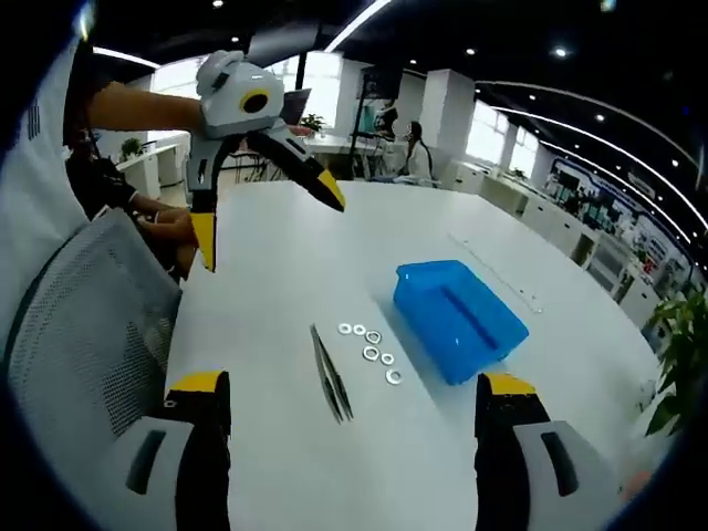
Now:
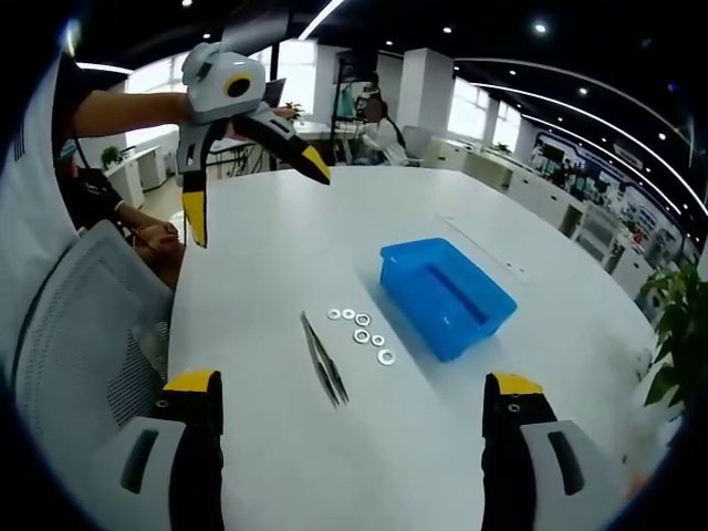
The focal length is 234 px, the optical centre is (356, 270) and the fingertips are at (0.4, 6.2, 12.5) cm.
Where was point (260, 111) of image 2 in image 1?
[276, 128]
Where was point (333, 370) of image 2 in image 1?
[339, 386]
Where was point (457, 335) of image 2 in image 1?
[467, 359]
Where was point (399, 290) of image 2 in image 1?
[412, 309]
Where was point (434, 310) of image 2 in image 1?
[445, 332]
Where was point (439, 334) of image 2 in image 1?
[449, 357]
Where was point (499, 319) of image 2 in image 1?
[510, 345]
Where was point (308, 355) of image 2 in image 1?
[315, 368]
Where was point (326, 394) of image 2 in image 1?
[331, 409]
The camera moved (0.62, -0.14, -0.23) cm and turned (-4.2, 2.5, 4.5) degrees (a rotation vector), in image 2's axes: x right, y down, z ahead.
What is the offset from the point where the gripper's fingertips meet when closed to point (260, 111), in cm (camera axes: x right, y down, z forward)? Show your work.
Match in image 1: (276, 128)
Lens distortion: too large to triangulate
Depth ~ 18.8 cm
Right of the camera ~ -10.0 cm
Down from the camera ~ -16.7 cm
From the fingertips = (right, down, depth) - fingertips = (-10.0, -16.7, 18.8) - (0.4, 6.2, 12.5) = (-10.4, -22.9, 6.3) cm
Between the fingers? no
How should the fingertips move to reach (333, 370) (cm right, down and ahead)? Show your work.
Match in image 1: (339, 386)
Lens distortion: small
Without the rotation = (339, 386) rotated by (4.2, -2.5, -4.5) degrees = (338, 367)
Shift in x = 338 - 333 = 5 px, too small to triangulate
Depth ~ 22.1 cm
Right of the camera ~ -2.3 cm
Down from the camera ~ 10.2 cm
From the fingertips = (right, down, depth) - fingertips = (-2.3, 10.2, 22.1) - (0.4, 6.2, 12.5) = (-2.7, 4.0, 9.6) cm
Between the fingers? no
